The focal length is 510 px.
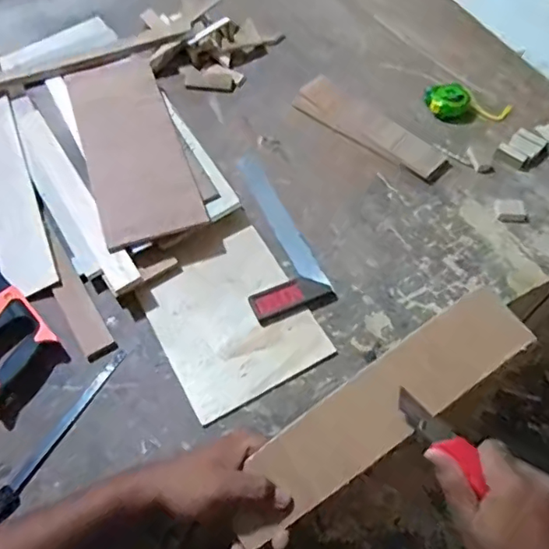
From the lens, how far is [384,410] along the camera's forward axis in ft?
1.344

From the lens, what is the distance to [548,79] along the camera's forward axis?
1059mm

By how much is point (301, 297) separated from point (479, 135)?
0.487 metres

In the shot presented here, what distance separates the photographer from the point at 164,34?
1.025 metres

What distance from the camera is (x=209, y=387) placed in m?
0.699

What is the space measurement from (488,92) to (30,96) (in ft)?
2.844

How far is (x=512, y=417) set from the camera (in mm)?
1601

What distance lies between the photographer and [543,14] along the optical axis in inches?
45.56

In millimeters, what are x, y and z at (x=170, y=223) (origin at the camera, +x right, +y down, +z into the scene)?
(-158, -76, 769)

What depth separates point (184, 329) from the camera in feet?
2.441

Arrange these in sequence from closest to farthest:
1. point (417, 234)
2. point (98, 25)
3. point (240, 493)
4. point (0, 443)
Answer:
point (240, 493) < point (0, 443) < point (417, 234) < point (98, 25)

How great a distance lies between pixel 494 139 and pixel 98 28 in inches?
31.80

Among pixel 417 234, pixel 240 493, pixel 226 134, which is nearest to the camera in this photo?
pixel 240 493

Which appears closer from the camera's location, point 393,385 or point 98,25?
point 393,385

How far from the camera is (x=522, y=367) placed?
167.5cm

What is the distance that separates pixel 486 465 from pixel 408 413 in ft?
0.227

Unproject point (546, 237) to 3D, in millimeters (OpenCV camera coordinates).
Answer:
(454, -62, 858)

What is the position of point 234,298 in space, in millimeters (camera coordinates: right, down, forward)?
(-61, 36, 758)

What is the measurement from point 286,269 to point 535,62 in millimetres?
760

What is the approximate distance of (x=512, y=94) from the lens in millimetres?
1009

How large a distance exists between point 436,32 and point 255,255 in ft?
2.346

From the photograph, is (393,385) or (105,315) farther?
(105,315)

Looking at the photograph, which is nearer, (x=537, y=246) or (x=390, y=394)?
(x=390, y=394)
